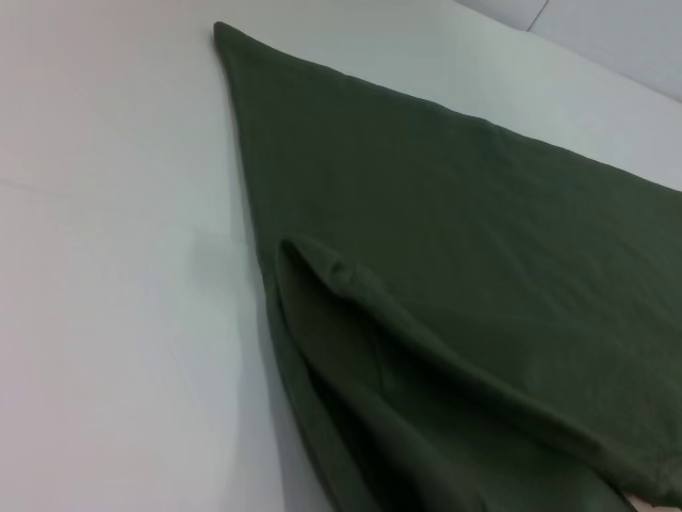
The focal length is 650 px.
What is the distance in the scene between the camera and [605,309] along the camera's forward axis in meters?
0.412

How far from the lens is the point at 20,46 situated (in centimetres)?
33.9

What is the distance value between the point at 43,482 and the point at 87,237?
0.107 metres

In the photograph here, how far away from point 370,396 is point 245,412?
53mm

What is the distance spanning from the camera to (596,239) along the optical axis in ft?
1.586

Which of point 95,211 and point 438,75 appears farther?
point 438,75

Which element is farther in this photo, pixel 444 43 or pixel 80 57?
pixel 444 43

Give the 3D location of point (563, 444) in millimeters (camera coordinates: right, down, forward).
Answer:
(104, 84, 298)

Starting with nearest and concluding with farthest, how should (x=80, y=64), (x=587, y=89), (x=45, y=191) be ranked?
(x=45, y=191) < (x=80, y=64) < (x=587, y=89)

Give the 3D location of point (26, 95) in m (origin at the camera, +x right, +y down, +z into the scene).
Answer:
(-0.147, -0.078, 0.313)

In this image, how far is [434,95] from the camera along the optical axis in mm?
553

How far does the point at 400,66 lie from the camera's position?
56.6 cm

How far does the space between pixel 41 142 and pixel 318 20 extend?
0.326 metres

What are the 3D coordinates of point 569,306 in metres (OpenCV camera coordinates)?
(0.142, 0.029, 0.394)

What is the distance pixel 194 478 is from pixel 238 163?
0.186 metres

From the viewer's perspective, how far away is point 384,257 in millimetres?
346

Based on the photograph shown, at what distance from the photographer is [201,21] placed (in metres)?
0.457

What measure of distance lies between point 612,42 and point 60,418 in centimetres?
89.9

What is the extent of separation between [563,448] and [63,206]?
0.797ft

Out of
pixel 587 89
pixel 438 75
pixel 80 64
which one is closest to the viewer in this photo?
pixel 80 64

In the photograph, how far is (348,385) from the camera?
263 millimetres

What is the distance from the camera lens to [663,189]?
638 mm

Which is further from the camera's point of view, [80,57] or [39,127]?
[80,57]
